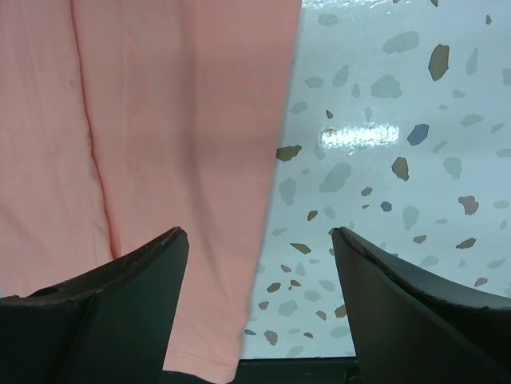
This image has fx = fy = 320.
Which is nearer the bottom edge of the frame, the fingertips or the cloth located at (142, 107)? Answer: The fingertips.
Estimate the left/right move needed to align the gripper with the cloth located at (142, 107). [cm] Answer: Left: 7.9 cm.
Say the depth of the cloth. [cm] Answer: 21.1 cm.
